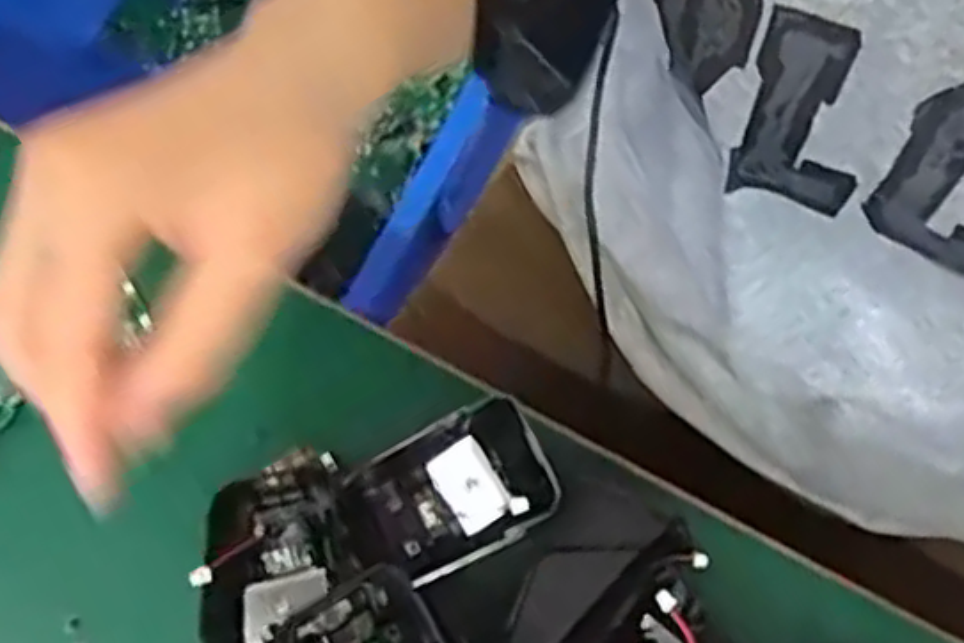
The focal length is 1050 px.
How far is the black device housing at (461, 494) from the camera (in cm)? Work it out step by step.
Endpoints: (343, 550), (541, 447)
Actual size ~ 7.4 cm
Size in pixels = sqrt((541 - 343)**2 + (550 - 447)**2) = 223 px
Distance from the camera = focal length * actual size / size in pixels = 1050 * 7.4 / 223 = 34.8 cm
